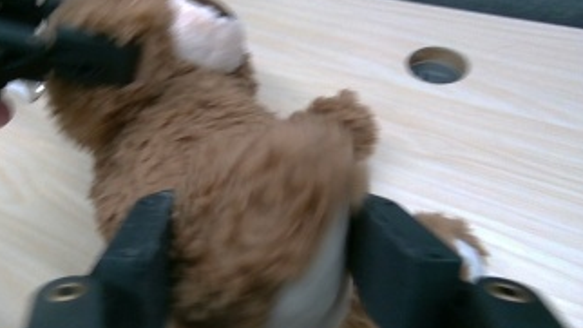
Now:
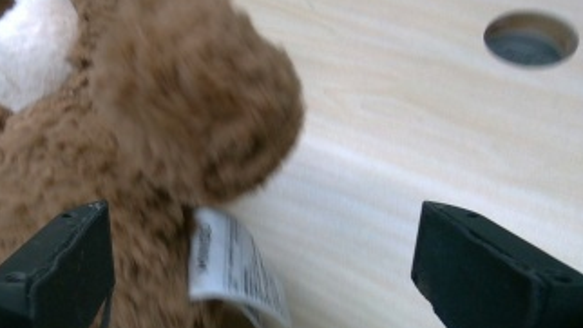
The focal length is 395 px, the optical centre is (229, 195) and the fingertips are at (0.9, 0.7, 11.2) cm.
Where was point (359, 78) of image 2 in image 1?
[318, 90]
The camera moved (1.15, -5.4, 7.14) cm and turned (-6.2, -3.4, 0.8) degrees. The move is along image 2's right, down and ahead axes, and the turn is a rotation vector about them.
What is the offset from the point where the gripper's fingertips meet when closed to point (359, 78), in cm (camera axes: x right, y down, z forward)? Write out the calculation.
Same point in image 1: (318, 90)
Lens distortion: small
With the camera's turn undone = (318, 90) rotated by (6.2, 3.4, -0.8) degrees = (345, 39)
Parallax in y = 39 - 78 = -39 px
Pixels from centre = 39 - 195 = -156 px
Depth = (focal length * move down - pixels from centre * move ahead) / parallax = (395 * (-5.4) - (-156) * 7.14) / (-39) = (-2133 - (-1113.84)) / (-39) = -1019.16 / (-39) = 26.1 cm
Right of the camera = (x - centre x) * depth / focal length = (359 - 229) * 26.1 / 395 = 8.6 cm
Down from the camera = (y - centre y) * depth / focal length = (78 - 195) * 26.1 / 395 = -7.7 cm
From the fingertips = (right, down, depth) - fingertips = (8.6, -7.7, 26.1) - (0.9, 0.7, 11.2) = (7.7, -8.4, 14.9) cm
Would closing now pinch that exact spot? no
